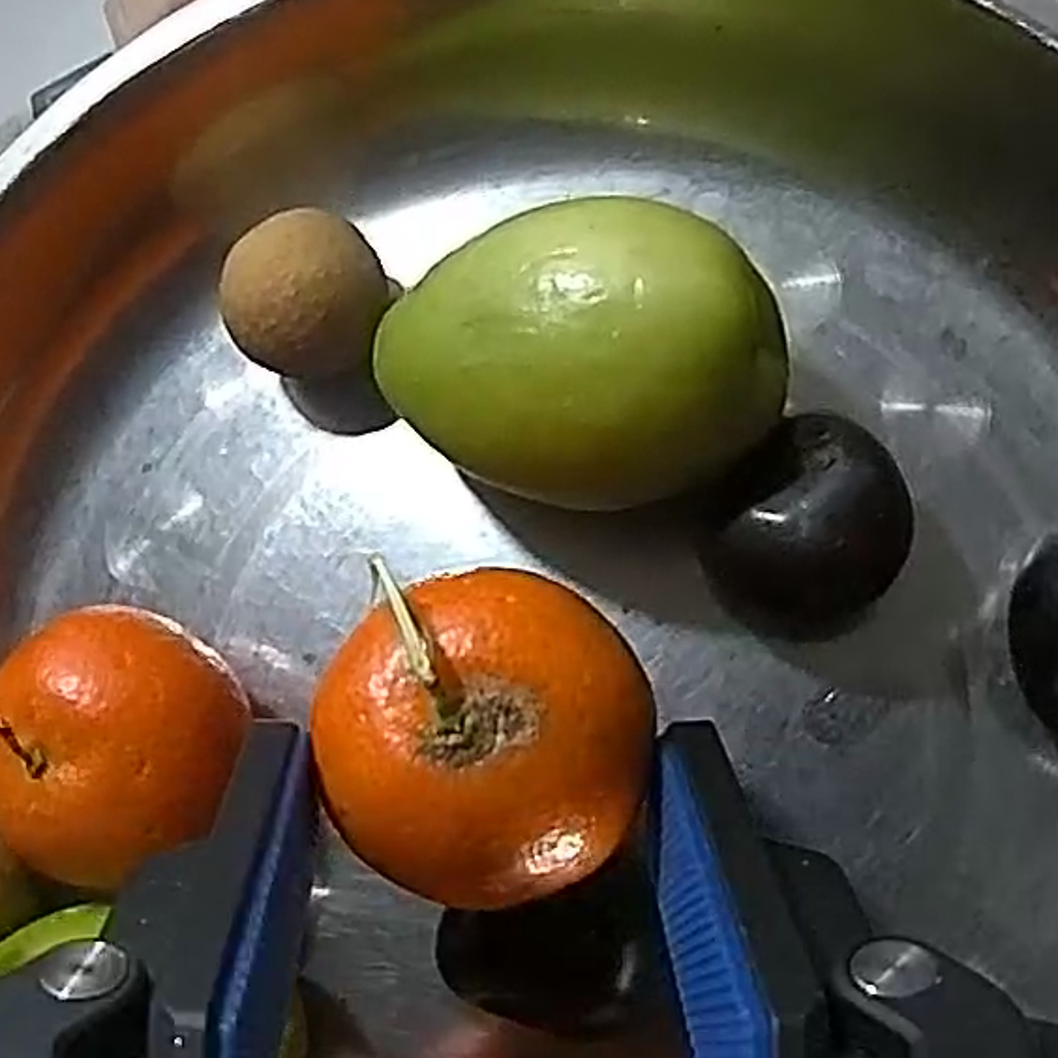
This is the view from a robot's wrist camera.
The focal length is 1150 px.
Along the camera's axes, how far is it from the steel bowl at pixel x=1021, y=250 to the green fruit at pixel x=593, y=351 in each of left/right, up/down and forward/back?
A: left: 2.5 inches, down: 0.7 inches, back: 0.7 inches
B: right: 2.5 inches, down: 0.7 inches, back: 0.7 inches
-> A
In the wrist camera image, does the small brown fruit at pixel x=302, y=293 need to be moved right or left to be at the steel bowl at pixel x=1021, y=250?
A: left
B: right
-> B
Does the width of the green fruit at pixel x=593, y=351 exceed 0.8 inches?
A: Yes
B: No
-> A
